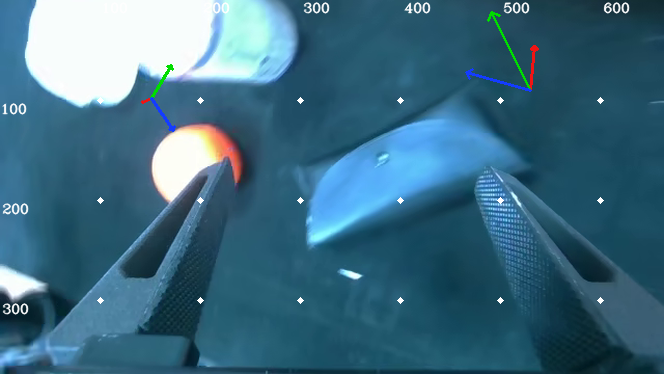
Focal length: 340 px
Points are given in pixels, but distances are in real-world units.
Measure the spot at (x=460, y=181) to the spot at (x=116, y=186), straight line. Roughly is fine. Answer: 37 centimeters
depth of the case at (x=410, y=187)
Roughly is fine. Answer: 25 centimeters
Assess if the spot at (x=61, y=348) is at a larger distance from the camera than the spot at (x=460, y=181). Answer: nope
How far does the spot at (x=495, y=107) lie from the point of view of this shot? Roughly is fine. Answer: 24 centimeters
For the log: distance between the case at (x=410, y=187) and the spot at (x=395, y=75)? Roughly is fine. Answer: 9 centimeters
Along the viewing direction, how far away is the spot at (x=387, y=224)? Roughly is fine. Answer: 29 centimeters
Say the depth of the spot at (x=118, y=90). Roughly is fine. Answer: 33 centimeters
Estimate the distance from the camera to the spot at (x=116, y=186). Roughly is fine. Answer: 39 centimeters
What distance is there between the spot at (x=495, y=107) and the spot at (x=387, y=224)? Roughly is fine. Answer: 12 centimeters
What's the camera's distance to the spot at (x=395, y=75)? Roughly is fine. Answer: 26 centimeters
